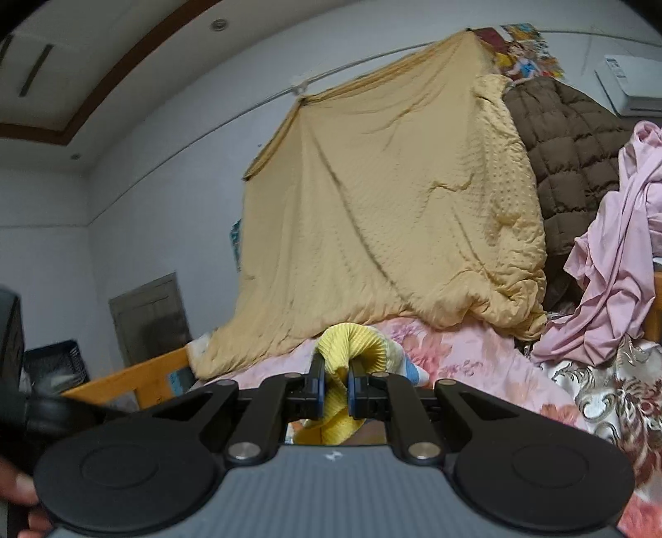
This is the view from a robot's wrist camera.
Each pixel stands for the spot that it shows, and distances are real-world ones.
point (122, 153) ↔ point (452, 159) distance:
230.4 centimeters
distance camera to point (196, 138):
152.8 centimeters
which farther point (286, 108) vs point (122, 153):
point (122, 153)
